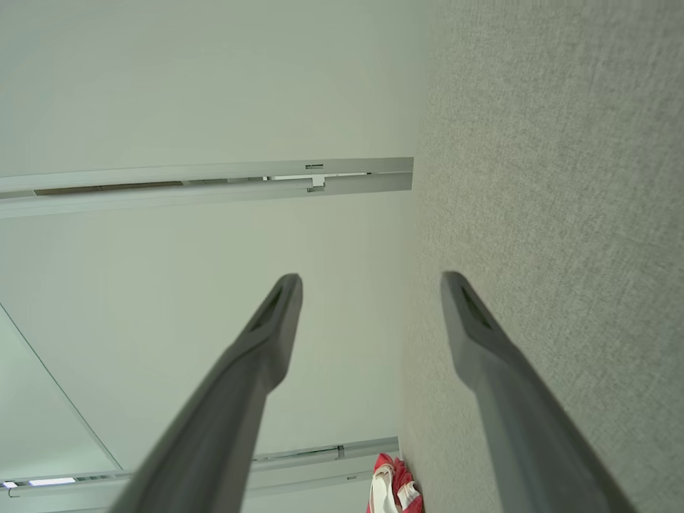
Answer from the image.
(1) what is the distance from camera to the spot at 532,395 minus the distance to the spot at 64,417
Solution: -98.7 cm
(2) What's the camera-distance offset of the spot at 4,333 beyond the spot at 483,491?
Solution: 61.3 cm
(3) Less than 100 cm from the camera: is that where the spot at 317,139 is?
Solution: yep
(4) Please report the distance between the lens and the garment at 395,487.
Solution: 50.0 cm
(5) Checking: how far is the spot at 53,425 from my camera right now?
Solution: 106.8 cm
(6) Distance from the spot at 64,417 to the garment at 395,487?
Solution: 106.6 cm
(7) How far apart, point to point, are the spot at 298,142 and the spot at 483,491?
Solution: 62.4 cm
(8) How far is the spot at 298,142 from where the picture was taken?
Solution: 69.5 cm
